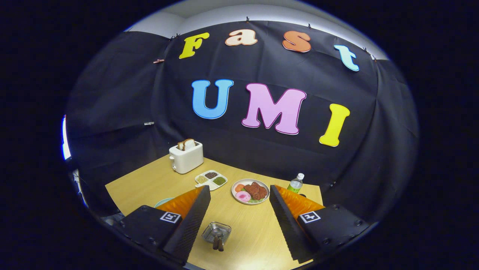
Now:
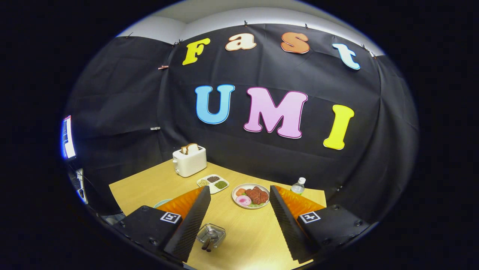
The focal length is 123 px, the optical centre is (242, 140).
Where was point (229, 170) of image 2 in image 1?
[226, 166]
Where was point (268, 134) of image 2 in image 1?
[265, 129]
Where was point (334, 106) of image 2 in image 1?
[331, 105]
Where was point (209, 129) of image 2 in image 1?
[205, 124]
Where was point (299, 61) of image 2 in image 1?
[300, 60]
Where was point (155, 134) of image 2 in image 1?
[149, 129]
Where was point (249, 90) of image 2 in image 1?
[248, 86]
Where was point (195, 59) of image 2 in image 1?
[193, 53]
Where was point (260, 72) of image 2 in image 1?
[260, 69]
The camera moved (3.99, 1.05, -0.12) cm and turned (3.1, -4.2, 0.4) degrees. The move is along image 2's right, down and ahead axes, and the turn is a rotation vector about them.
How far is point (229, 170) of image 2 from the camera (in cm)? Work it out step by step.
Match in image 1: (226, 166)
Lens distortion: too large to triangulate
Depth ~ 85.3 cm
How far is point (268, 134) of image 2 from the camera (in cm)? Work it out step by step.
Match in image 1: (265, 129)
Lens distortion: small
With the camera's turn undone = (265, 129) rotated by (-3.1, 4.2, -0.4) degrees = (274, 135)
Shift in x = 274 - 268 = 6 px, too small to triangulate
Depth ~ 71.5 cm
